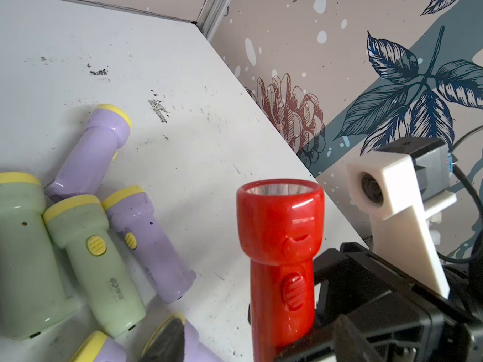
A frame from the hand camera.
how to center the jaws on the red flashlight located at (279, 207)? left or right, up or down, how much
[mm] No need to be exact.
Right by 9 mm, then up by 36 mm
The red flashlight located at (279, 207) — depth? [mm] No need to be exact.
102 mm
